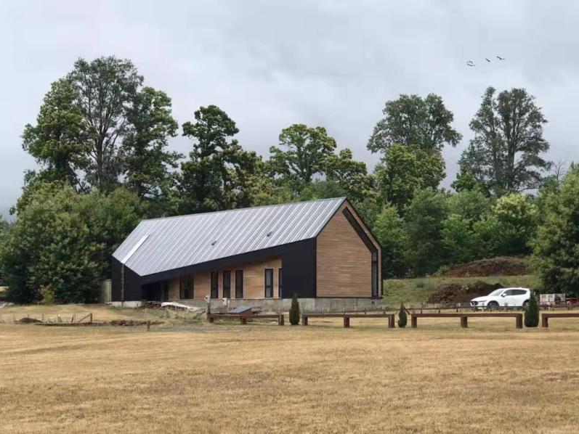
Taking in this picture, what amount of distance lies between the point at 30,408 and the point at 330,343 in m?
13.4

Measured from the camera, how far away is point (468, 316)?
36597 millimetres

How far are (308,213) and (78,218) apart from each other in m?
22.2

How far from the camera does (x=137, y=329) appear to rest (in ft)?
138

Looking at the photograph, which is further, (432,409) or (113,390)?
(113,390)

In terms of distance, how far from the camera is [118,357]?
28.5m

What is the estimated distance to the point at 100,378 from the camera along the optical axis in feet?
75.7

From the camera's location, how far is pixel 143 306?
65246mm

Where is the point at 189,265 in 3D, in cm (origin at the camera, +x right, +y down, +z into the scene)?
(-709, 350, 6418)

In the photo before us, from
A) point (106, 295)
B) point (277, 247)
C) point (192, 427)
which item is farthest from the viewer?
point (106, 295)

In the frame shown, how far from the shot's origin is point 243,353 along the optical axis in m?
28.2

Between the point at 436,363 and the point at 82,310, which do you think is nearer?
the point at 436,363

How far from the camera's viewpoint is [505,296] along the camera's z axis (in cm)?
5563

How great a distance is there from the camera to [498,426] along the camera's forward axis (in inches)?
595

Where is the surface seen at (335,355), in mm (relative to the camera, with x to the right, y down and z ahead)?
(1335, 4057, 26266)

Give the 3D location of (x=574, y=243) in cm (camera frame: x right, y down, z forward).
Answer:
(1900, 177, 6010)

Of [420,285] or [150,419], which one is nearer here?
[150,419]

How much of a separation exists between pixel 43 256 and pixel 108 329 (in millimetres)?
30951

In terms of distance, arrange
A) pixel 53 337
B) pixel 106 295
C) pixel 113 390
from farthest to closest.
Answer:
pixel 106 295, pixel 53 337, pixel 113 390

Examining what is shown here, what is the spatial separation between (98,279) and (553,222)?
35946mm

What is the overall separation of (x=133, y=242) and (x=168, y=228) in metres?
3.45

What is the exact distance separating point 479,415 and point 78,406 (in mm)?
8159

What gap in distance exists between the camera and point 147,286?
227 feet
